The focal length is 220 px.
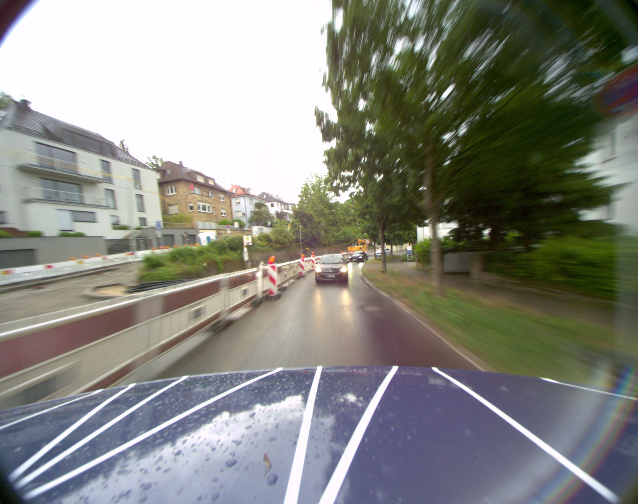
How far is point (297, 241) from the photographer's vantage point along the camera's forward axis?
37549mm

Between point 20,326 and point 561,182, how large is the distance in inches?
726

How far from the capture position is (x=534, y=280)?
7611 mm

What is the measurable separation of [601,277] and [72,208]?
34033mm

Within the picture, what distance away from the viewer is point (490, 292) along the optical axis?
804cm

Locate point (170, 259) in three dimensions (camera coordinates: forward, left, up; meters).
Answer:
(15.37, 10.27, -0.33)

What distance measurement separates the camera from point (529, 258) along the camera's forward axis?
740cm

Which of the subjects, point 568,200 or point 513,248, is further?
point 513,248

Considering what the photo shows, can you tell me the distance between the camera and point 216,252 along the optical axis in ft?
64.9

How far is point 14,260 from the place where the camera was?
16.3 meters

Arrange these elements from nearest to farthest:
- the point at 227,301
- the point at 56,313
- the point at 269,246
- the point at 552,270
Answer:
the point at 227,301 → the point at 552,270 → the point at 56,313 → the point at 269,246

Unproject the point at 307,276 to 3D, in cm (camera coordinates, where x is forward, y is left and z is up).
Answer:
(1540, 89, -152)

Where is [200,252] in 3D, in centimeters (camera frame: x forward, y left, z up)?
(1810, 969, 20)

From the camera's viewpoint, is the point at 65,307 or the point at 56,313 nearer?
the point at 56,313

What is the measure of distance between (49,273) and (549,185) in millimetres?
28464

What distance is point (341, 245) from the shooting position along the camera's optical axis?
173ft

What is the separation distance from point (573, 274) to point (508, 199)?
3.02 meters

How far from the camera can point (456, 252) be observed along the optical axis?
12.0 meters

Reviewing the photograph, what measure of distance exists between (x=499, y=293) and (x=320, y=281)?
6.94 m

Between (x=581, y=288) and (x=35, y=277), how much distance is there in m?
28.3

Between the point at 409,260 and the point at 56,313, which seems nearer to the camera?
the point at 56,313

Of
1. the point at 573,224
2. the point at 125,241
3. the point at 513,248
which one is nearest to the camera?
the point at 573,224

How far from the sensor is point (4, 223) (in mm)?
19459
